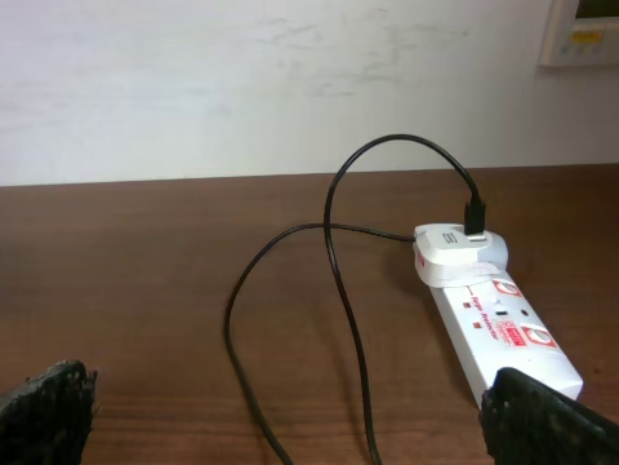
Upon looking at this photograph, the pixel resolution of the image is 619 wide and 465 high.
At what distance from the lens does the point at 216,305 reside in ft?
1.23

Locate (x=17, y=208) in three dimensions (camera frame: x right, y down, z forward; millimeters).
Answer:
(-397, -33, 550)

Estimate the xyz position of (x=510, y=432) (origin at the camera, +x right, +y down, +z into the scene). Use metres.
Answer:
(0.041, 0.041, 0.087)

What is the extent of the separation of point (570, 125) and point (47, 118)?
738 mm

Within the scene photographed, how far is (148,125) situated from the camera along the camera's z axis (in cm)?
57.8

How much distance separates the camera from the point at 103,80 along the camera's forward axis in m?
0.54

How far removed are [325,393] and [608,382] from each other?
19.5cm

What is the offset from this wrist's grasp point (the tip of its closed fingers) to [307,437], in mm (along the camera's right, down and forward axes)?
(3, 94, 169)

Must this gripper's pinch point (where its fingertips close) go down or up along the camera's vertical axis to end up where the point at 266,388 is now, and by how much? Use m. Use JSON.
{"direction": "down", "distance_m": 0.075}

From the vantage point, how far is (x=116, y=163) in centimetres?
60.3

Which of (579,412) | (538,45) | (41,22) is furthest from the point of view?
(538,45)

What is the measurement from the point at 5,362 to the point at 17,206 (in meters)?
0.32

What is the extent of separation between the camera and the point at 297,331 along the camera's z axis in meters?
0.34

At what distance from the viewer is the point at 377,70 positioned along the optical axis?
21.92 inches

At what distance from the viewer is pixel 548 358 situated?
11.12 inches

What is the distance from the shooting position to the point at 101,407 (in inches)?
11.10

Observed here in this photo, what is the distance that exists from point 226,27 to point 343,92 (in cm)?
17.2

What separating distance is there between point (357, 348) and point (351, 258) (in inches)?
4.92

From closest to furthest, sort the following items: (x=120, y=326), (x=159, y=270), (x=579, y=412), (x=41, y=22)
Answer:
(x=579, y=412) → (x=120, y=326) → (x=159, y=270) → (x=41, y=22)

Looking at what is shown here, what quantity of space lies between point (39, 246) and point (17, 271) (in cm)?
5.2

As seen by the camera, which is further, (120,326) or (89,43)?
(89,43)

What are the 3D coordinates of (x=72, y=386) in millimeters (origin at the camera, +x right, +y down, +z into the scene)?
(-49, 32, 85)

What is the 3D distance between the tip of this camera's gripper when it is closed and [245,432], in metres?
0.20

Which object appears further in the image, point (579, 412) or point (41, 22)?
point (41, 22)

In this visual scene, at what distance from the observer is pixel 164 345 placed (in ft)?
1.09

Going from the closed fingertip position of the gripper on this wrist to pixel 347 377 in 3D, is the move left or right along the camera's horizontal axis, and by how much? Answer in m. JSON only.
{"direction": "right", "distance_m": 0.031}
